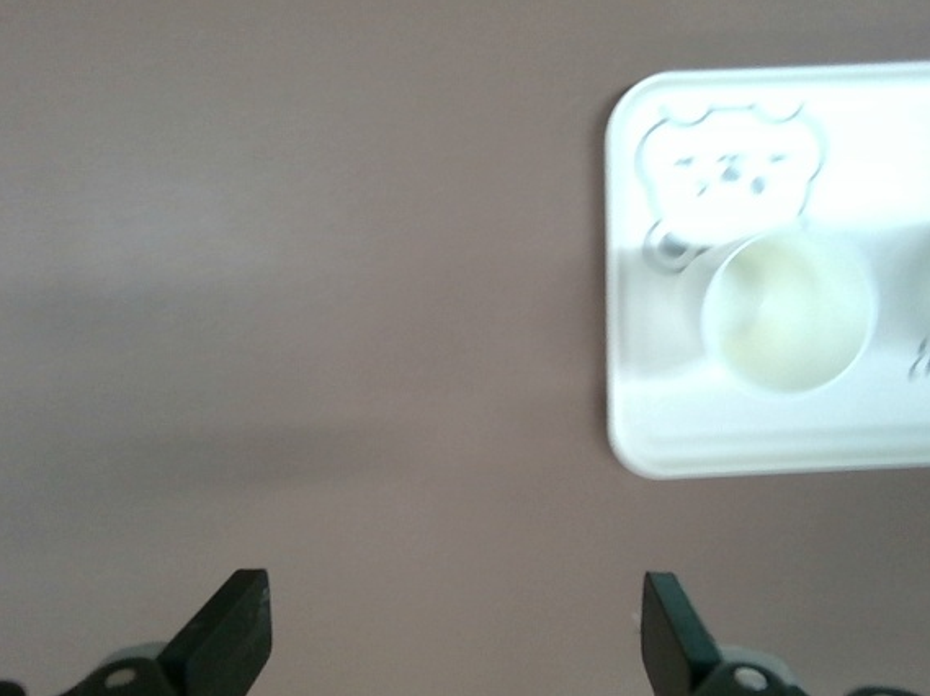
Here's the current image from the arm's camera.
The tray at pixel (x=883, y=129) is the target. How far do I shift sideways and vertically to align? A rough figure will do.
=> You'd go 222 mm to the right and 176 mm up.
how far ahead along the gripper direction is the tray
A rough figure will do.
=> 196 mm in the pointing direction.
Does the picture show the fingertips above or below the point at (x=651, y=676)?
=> In the picture, the fingertips are above the point at (x=651, y=676).
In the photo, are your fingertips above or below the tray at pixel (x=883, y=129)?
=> In the photo, the fingertips are below the tray at pixel (x=883, y=129).
